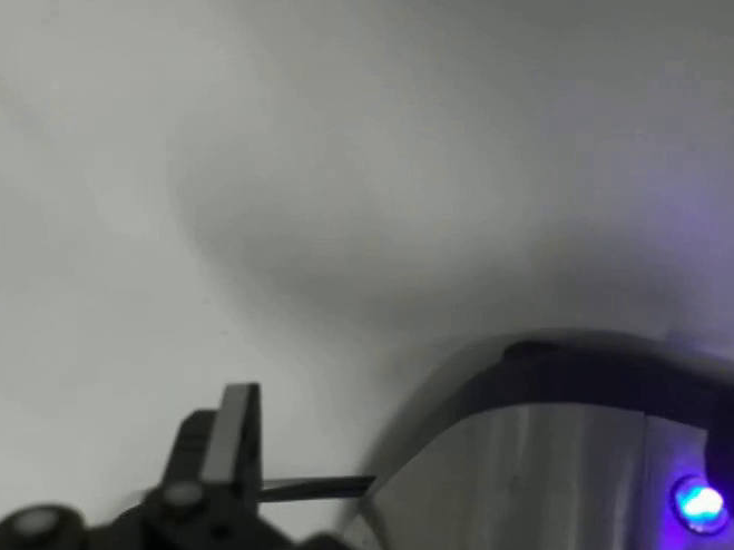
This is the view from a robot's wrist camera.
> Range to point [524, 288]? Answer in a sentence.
Seen from the camera, point [524, 288] lies at a depth of 183 mm.
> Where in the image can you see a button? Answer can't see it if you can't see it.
[700, 503]
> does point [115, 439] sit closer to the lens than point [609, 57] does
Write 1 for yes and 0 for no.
0
